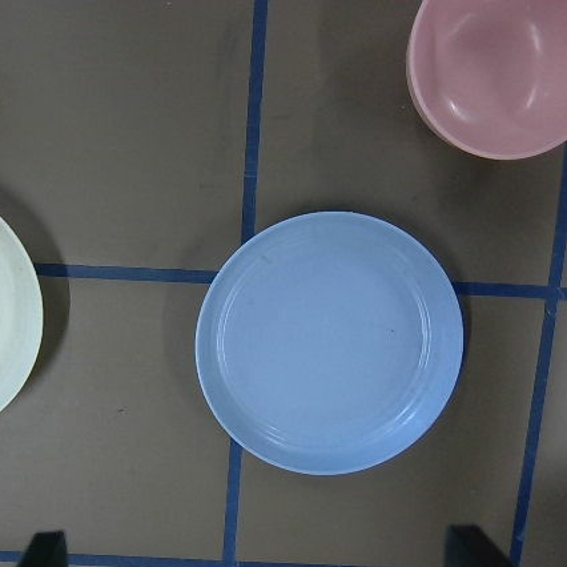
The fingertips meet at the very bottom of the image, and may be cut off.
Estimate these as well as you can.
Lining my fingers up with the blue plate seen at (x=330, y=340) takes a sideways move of 8 cm right.
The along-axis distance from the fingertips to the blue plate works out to 33 cm.
